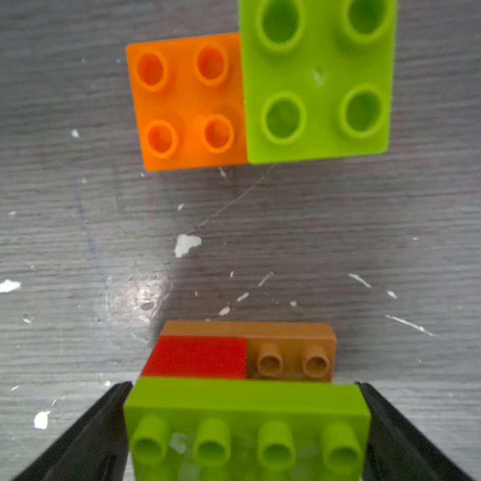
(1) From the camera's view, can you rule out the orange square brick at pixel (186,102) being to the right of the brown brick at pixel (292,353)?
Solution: Yes.
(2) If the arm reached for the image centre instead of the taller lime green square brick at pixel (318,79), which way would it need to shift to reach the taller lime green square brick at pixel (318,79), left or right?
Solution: Right.
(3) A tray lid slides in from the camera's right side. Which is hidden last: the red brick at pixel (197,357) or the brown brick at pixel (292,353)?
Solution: The red brick.
